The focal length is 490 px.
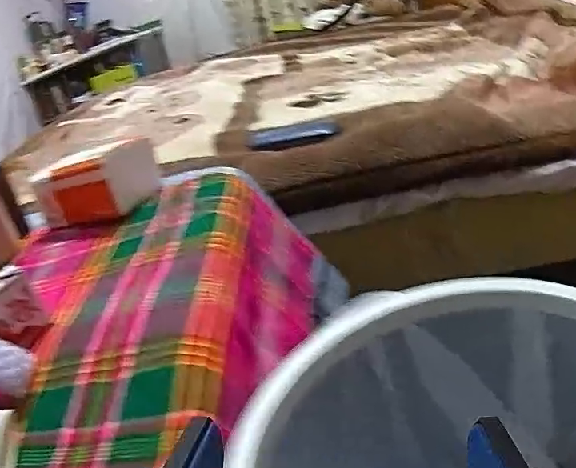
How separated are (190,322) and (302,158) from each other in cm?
41.0

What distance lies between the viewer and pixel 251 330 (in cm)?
36.0

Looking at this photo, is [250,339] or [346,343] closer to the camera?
[346,343]

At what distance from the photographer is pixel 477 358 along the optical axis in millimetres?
281

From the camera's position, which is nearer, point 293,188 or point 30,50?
point 293,188

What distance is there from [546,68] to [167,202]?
0.795m

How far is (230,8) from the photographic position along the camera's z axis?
2538 mm

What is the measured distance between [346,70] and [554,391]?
109.6 cm

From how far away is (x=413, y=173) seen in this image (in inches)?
25.13

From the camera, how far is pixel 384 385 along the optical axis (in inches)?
10.91

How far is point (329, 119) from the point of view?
2.762 feet

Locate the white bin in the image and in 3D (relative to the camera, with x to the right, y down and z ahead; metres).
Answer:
(270, 409), at (-0.010, 0.085, 0.231)

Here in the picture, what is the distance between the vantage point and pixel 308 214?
2.179 feet

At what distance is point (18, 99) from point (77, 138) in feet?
4.665

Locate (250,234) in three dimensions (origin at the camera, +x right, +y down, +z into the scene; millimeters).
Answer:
(-34, 0, 452)

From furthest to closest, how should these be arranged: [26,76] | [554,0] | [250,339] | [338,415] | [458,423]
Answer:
[26,76]
[554,0]
[250,339]
[458,423]
[338,415]

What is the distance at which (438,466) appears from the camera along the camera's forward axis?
0.285 meters

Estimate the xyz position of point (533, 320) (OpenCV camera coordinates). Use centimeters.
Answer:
(14.2, 4.7, 25.7)
